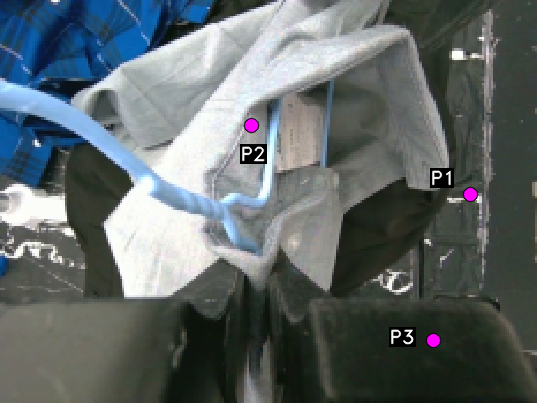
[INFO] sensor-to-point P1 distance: 14.5 inches
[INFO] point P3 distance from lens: 1.2 inches
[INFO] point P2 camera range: 4.6 inches
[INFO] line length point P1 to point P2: 13.7 inches
